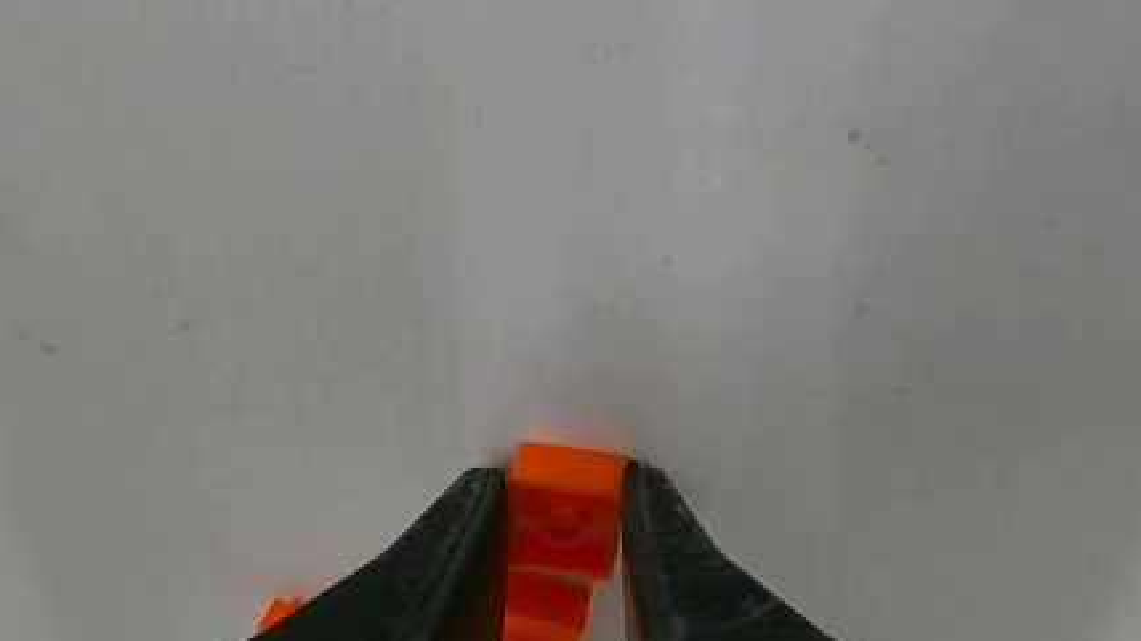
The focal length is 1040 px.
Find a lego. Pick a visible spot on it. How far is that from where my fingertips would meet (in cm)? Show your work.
Where the fingertips would meet: at (559, 490), depth: about 14.9 cm
Lego: at (567, 493), depth: about 14.4 cm
Ahead = object depth - fingertip depth = 14.4 - 14.9 = -0.5 cm
Right of the fingertips: about 0.1 cm
Down from the fingertips: about 0.0 cm
Straight-line distance = sqrt(ahead^2 + right^2 + down^2) = sqrt((-0.5)^2 + 0.1^2 + 0.0^2) = 0.5 cm
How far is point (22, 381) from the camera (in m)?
0.154
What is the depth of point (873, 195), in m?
0.128
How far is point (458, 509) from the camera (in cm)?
12.5
